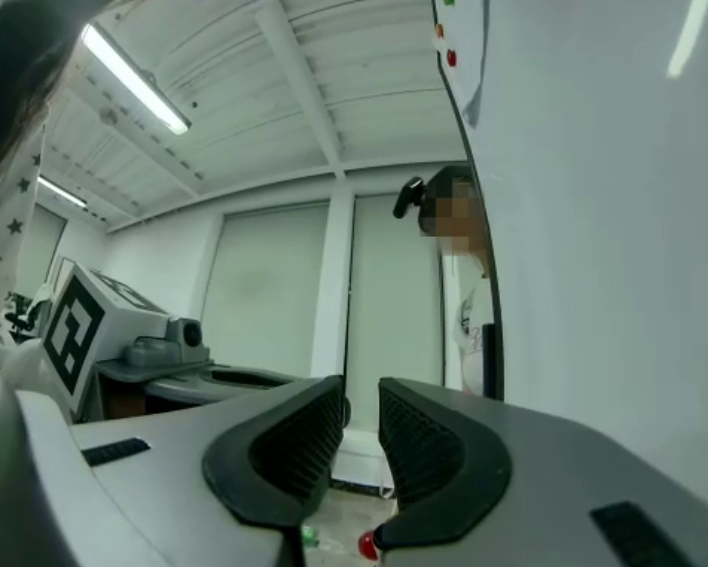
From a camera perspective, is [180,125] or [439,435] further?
[180,125]

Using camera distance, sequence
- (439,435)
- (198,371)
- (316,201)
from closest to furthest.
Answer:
(439,435)
(198,371)
(316,201)

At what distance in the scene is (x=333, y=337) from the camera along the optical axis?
5.322ft

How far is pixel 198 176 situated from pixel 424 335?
2.83 meters

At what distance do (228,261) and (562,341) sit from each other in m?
2.48

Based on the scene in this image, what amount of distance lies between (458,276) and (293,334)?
4.489ft

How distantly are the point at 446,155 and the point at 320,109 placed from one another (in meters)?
1.04

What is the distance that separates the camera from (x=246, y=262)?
2.07 m

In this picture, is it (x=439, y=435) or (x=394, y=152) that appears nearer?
(x=439, y=435)

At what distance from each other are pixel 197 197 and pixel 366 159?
2.02 metres

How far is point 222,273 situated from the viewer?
2.12 meters

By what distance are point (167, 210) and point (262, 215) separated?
1.51 meters

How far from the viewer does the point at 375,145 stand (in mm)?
1693

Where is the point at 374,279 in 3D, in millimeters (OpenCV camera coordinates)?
(159, -34, 1767)

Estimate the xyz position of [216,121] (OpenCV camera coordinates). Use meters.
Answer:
(-1.201, -1.362, 1.470)

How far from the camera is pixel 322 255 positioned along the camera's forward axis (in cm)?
190.0

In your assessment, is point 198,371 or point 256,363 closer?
point 198,371

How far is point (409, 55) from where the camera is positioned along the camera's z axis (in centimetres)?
98.3

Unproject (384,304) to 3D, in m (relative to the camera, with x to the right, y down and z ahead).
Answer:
(0.232, 0.161, 1.709)

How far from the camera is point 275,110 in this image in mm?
1414

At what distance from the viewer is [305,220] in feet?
6.63

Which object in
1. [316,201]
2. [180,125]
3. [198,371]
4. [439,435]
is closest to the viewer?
[439,435]

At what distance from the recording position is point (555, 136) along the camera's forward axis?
97 millimetres
